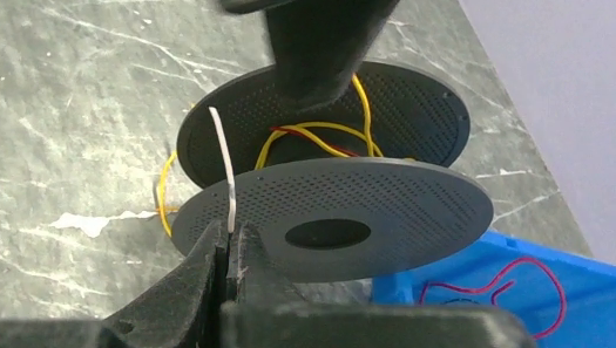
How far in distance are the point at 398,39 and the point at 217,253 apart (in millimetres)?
592

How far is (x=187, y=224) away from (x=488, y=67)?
1.879ft

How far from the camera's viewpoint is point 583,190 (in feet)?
2.18

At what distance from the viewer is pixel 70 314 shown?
323 mm

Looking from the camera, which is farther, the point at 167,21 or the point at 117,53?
the point at 167,21

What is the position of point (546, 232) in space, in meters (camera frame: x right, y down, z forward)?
(0.277, 0.069, 0.627)

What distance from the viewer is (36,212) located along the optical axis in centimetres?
34.0

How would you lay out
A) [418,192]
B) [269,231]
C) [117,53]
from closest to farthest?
[418,192], [269,231], [117,53]

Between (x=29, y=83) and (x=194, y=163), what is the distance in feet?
0.51

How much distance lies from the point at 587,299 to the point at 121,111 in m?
0.45

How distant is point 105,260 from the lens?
13.78 inches

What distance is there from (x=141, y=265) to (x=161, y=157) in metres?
0.09

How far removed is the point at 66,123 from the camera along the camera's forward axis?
0.38 m

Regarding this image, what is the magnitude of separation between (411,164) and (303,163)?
5.2 centimetres

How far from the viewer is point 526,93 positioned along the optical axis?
2.342ft

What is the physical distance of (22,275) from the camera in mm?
318

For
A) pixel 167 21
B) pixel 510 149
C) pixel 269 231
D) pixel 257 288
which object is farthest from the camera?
pixel 510 149

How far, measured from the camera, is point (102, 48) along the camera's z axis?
0.43 meters

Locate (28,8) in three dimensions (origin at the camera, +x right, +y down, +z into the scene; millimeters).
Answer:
(-237, -141, 408)

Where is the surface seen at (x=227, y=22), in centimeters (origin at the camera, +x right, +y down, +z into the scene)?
(-8.4, -15.6, 51.8)

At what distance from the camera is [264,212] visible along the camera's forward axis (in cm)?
28.9

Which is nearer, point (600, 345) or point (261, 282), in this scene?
point (261, 282)

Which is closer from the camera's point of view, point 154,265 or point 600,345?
point 154,265
